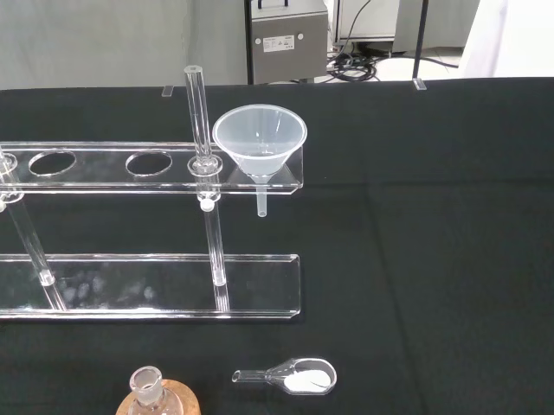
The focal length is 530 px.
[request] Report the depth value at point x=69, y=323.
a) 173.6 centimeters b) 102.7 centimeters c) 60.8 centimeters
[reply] c
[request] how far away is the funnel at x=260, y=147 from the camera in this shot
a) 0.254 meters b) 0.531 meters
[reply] b
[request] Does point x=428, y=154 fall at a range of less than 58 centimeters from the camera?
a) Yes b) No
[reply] b
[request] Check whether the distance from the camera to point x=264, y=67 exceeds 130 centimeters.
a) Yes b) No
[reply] a
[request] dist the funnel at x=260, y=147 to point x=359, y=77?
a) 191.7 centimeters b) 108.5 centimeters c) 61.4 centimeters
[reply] a
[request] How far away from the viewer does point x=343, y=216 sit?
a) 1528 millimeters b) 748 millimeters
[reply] b
